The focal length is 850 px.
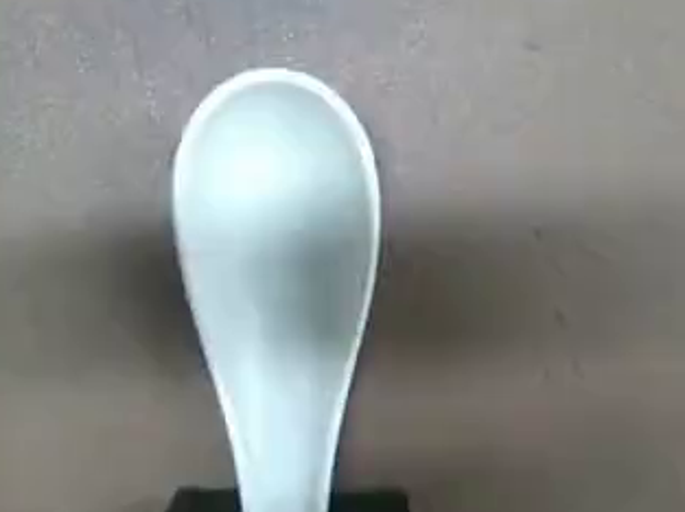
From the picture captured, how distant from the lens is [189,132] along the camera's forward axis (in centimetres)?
15.6

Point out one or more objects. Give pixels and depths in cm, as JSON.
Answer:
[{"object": "spoon", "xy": [279, 246], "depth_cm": 15.3}]

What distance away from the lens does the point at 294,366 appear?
15.2cm

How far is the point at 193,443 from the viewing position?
164 millimetres

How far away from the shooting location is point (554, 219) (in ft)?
0.525

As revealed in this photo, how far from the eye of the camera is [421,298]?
0.529ft

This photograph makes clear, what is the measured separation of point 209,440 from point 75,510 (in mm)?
30

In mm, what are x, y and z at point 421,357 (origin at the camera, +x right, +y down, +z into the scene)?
(15, 20, 162)

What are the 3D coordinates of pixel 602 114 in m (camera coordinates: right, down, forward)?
(0.049, -0.026, 0.158)

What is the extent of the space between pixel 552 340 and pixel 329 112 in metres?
0.060

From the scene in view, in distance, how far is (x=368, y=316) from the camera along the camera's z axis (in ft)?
0.529

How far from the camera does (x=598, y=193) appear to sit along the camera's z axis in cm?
16.0

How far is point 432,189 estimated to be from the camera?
15.9 centimetres

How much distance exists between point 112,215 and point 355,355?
0.053 meters

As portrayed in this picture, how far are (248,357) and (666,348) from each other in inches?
3.15
